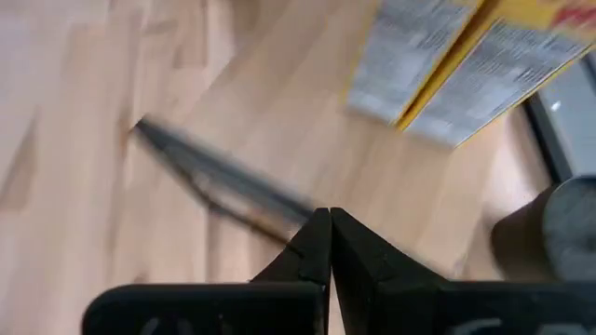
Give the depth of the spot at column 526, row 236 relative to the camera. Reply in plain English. 272 millimetres.
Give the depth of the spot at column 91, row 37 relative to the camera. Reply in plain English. 390 millimetres.
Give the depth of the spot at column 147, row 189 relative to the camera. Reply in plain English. 328 millimetres.
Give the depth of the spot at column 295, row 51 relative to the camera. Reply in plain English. 222 millimetres.
